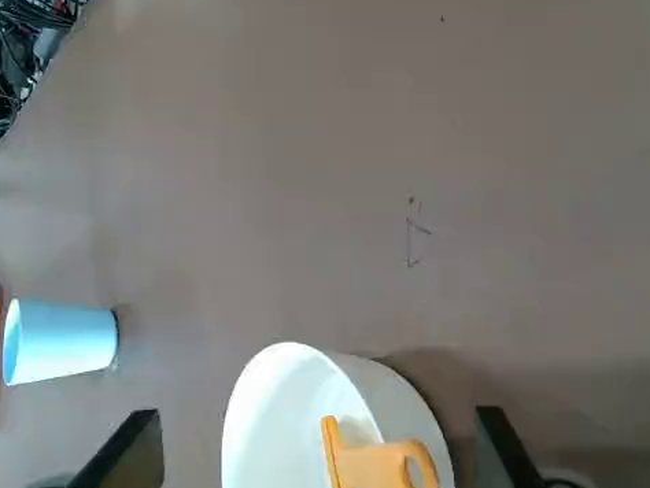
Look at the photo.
**Question:** I'd like to know which is nearer the camera: pixel 372,389 or pixel 257,365.
**Answer:** Pixel 372,389

**Question:** Who's closer to the camera, pixel 257,429 or pixel 61,468?
**Answer:** Pixel 257,429

**Question:** Using depth, how far is pixel 257,365 from pixel 61,468? A rough figure will do. Don't use digits.
**Answer:** Fifty-two centimetres

**Question:** camera to pixel 442,381 distance pls
A rough figure will do. Don't use digits.
**Answer:** Twenty-two centimetres

**Question:** Camera-to-pixel 438,43 range? A rough figure will do. Don't use digits.
**Answer:** Twenty-three centimetres

**Question:** What's the distance from my viewpoint to pixel 388,429? A rough figure will do. Don't use digits.
**Answer:** Nineteen centimetres

**Question:** What's the as-the-crow-flies distance from pixel 442,381 to pixel 372,389? A rough figure will do. Don't use digits.
**Answer:** Four centimetres

